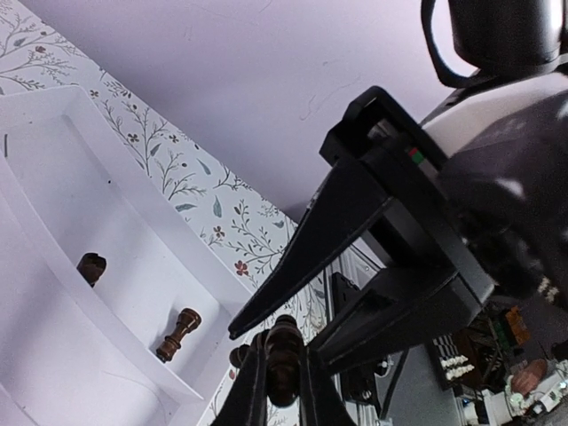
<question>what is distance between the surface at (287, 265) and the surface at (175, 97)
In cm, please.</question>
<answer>35.5 centimetres.</answer>
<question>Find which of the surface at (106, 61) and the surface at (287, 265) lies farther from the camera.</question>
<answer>The surface at (106, 61).</answer>
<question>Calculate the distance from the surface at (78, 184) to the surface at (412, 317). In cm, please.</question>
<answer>25.0 centimetres.</answer>
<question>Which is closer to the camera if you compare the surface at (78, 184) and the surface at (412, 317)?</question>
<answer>The surface at (412, 317).</answer>
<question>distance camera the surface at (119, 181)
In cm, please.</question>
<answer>24.3 centimetres.</answer>
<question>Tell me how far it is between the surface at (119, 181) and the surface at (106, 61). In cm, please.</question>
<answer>21.8 centimetres.</answer>
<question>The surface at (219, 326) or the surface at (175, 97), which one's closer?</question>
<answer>The surface at (219, 326).</answer>
